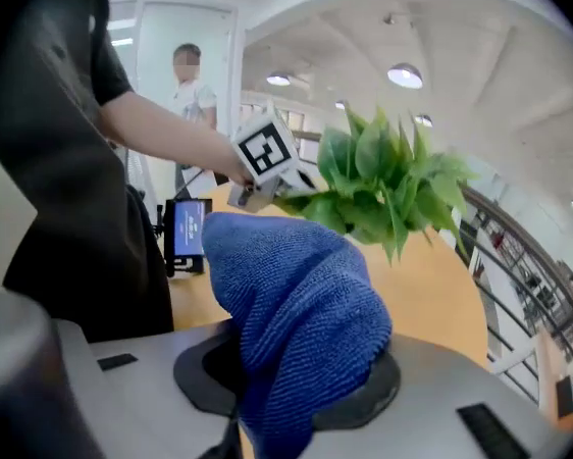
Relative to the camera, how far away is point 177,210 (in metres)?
0.244

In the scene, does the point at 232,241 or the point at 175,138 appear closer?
the point at 232,241

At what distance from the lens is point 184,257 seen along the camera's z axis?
23.7cm

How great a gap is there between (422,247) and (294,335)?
57.0 centimetres

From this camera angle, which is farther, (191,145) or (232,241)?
(191,145)

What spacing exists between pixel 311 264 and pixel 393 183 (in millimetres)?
155

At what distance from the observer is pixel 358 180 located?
0.172 meters

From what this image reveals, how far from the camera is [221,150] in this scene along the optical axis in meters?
0.200

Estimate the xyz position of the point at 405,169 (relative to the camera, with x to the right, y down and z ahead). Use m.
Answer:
(0.130, -0.067, 0.139)

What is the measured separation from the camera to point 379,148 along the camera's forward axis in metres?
0.144

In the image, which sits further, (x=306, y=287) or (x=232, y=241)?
(x=232, y=241)

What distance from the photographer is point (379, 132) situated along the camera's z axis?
13.7 cm

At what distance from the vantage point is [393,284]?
27.9 centimetres

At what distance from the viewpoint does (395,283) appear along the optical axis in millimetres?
282

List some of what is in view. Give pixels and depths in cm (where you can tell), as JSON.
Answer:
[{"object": "plant", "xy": [383, 186]}, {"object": "cloth", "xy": [297, 312], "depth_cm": 6.1}]

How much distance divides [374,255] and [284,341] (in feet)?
1.167

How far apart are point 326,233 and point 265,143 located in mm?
142

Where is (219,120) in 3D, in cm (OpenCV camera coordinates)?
(-68.6, -112.3, 134.1)
